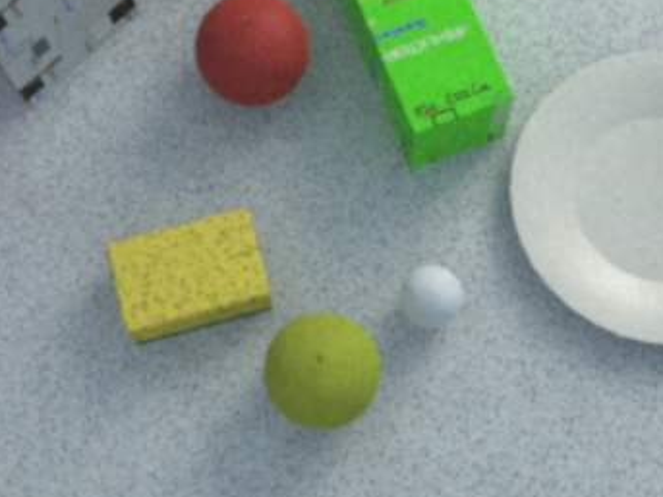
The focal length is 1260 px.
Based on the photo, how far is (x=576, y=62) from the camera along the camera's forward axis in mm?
855

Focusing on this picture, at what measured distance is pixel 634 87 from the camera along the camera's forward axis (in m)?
0.837

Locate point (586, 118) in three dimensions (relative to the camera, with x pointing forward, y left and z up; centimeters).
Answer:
(83.3, -16.9, 8.6)

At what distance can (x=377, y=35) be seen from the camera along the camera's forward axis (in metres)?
0.791

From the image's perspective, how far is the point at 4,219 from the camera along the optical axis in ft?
2.735

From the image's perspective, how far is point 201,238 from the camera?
2.586 ft

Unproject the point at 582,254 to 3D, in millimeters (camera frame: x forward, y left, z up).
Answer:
(809, -162, -4)

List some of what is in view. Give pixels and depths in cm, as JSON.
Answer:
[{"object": "ball", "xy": [432, 296], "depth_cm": 77.1}]

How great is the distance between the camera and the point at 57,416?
0.796 metres

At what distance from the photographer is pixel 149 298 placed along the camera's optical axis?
30.63 inches

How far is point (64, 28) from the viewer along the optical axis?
812mm
